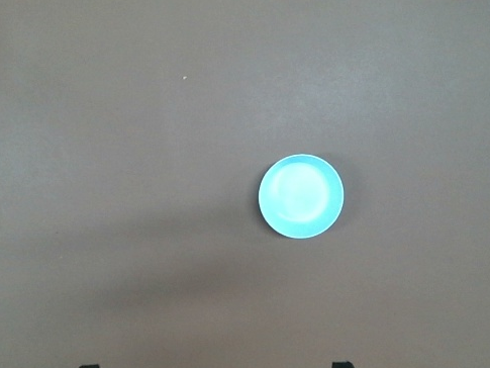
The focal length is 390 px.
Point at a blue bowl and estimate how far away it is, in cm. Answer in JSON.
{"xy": [302, 189], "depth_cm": 58.2}
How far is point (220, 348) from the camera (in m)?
0.645
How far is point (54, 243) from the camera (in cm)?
62.9
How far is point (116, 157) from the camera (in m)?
0.597
